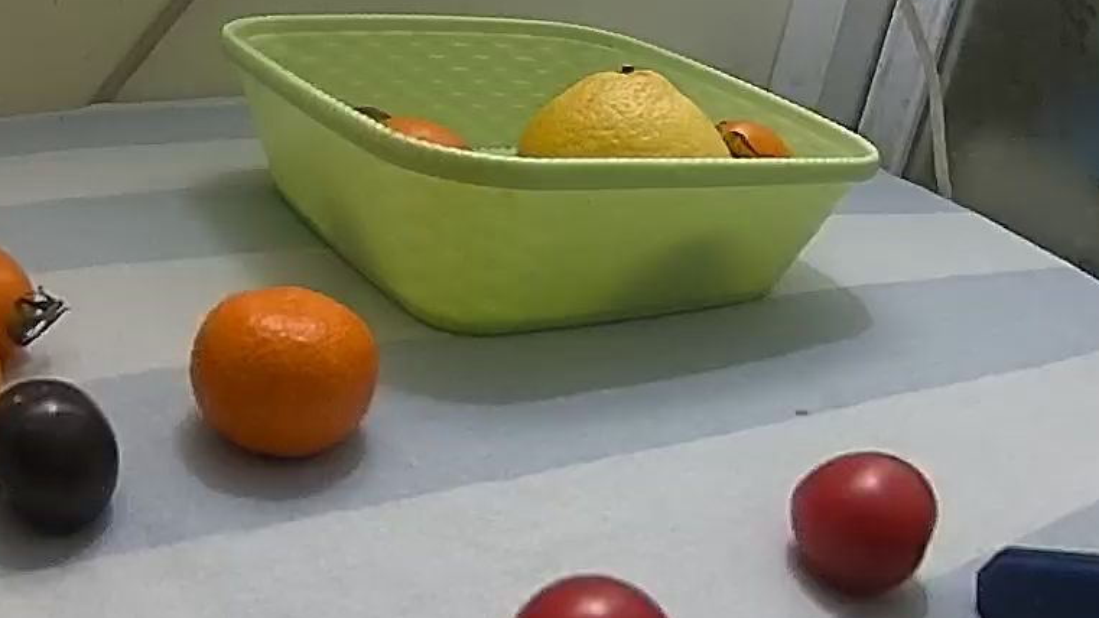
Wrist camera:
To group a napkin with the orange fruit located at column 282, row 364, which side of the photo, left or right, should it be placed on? Left
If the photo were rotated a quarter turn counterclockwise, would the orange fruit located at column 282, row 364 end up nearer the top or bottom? Bottom
